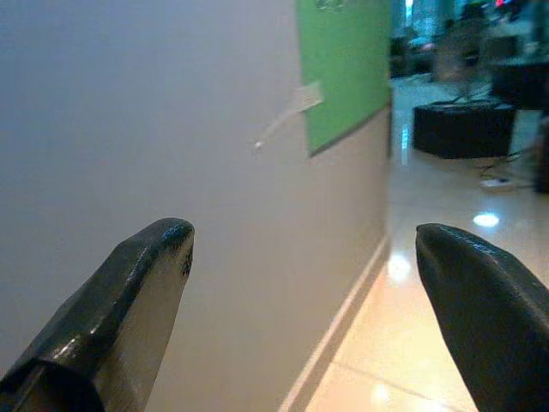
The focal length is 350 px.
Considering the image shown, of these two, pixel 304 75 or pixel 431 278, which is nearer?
pixel 431 278

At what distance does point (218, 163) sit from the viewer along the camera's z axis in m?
0.465

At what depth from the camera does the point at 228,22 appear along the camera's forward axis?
43.9cm

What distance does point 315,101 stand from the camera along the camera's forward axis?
2.215 feet

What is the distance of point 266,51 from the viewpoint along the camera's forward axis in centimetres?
51.8

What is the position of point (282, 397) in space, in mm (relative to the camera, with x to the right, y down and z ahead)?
(13, 419, 766)

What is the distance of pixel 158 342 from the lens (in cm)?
7.9

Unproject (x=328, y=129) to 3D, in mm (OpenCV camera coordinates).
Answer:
(113, -170, 751)

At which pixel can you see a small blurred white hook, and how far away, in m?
(288, 116), 0.600 m

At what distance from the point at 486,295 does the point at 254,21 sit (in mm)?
503

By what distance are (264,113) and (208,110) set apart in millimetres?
128

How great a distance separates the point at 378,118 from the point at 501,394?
1.041 m

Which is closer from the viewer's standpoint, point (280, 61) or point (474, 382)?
point (474, 382)

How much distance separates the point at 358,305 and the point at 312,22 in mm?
843

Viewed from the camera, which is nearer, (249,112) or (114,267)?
(114,267)

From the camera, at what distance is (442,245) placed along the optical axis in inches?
3.51

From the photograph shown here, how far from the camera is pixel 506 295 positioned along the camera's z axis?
65mm

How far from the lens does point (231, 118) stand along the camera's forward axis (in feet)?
1.553
